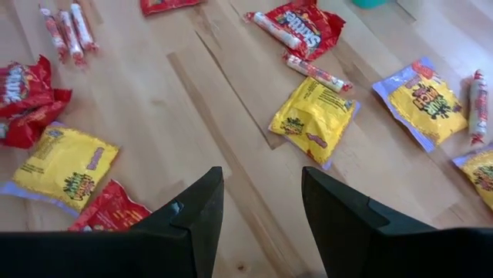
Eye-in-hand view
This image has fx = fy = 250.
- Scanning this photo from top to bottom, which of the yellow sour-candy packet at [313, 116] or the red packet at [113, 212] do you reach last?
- the red packet
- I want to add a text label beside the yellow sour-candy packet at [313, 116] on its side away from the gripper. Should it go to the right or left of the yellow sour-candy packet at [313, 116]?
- right
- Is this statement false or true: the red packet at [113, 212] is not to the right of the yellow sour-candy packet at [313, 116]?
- true
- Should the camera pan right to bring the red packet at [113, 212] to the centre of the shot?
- no
